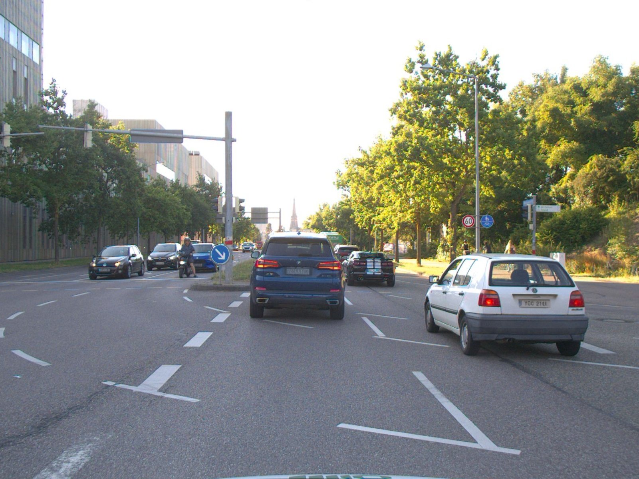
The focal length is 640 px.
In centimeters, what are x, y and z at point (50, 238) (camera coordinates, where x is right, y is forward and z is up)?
(-2248, 5351, 8)

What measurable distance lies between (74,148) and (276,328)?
3761cm

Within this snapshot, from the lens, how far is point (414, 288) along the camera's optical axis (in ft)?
80.9

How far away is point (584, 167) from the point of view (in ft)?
145

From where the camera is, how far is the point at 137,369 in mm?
7892

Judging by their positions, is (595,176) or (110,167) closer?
(595,176)

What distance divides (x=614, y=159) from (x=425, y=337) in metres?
37.9

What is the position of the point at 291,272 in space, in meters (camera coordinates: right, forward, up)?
(-0.53, 12.25, -0.59)

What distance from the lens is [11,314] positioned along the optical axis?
14316 mm

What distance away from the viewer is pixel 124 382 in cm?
716

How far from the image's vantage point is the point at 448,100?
38453mm

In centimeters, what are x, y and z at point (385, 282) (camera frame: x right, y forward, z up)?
(288, 2816, -177)

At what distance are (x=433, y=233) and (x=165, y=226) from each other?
107 ft

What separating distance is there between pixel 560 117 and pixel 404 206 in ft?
43.0

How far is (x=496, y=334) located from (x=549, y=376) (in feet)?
2.89

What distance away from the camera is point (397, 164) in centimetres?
3952

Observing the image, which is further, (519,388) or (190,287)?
(190,287)

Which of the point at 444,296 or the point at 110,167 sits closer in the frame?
the point at 444,296

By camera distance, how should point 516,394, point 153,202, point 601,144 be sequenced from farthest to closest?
1. point 153,202
2. point 601,144
3. point 516,394

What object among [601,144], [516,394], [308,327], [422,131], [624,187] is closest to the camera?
[516,394]

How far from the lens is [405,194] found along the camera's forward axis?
40.1 meters

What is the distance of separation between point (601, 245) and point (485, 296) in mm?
32720

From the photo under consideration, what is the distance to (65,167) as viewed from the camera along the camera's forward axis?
44.2m
